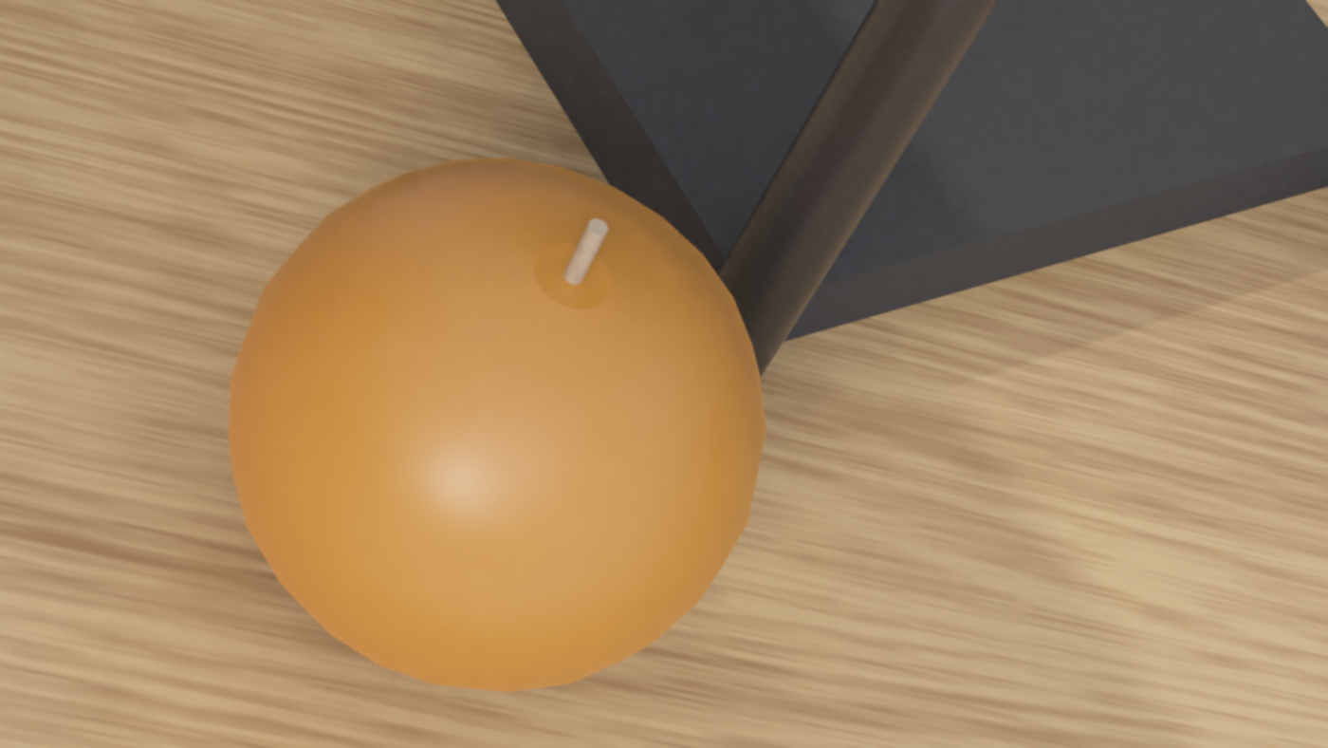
The point at 1285,84 is at a depth of 477 millimeters.
When the point at 1185,47 and the point at 670,341 are compared by camera distance, the farther is the point at 1185,47.
In the comparison between the point at 218,400 and the point at 1121,21, the closer to the camera is the point at 218,400.
The distance between the lens and the point at 1271,348 is 456 millimeters.
The range from the camera to the point at 207,235 is 389 millimeters.
The real-world distance between the point at 1121,21 and the point at 670,341 is approximately 182 millimeters.
